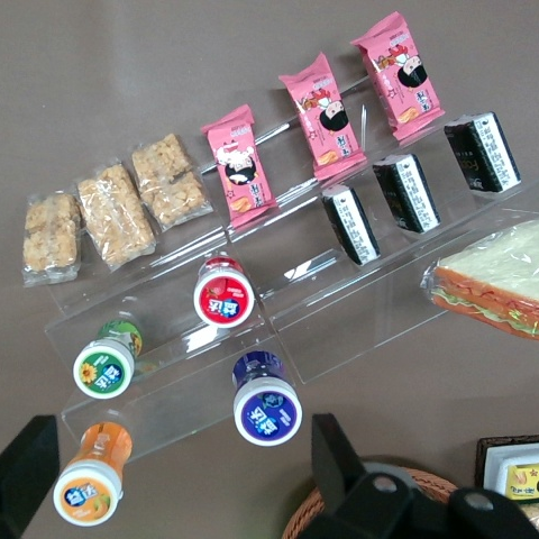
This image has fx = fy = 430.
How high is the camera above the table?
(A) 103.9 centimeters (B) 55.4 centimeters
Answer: (B)
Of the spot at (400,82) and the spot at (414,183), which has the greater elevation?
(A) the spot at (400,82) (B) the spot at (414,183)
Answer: (B)
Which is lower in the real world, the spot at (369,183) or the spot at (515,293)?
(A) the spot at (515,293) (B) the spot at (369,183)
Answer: (B)
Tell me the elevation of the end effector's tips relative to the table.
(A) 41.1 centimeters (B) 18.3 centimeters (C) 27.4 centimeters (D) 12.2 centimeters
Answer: (A)
